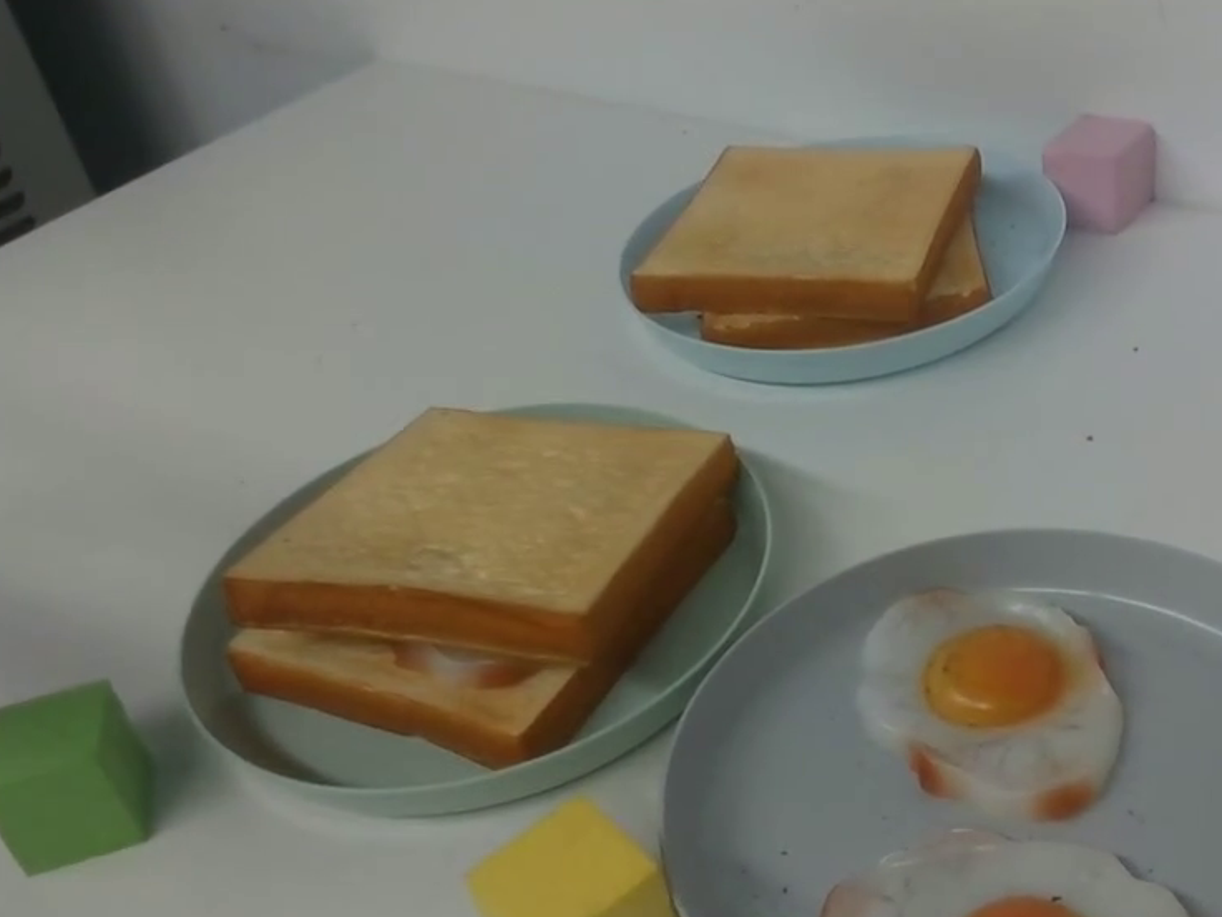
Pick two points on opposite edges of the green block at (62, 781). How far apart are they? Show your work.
True size ~ 4.8 cm
Edges: (38, 698), (85, 857)
Apparent size = sqrt((85 - 38)**2 + (857 - 698)**2) = 166 px
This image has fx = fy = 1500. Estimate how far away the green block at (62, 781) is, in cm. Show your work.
Distance = focal length * true size / apparent size = 1500 * 4.8 / 166 = 43.4 cm
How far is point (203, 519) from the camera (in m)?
0.569
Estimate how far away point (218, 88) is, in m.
1.088
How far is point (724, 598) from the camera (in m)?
0.481
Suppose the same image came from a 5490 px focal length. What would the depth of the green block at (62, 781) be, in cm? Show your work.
Distance = focal length * true size / apparent size = 5490 * 4.8 / 166 = 158.7 cm
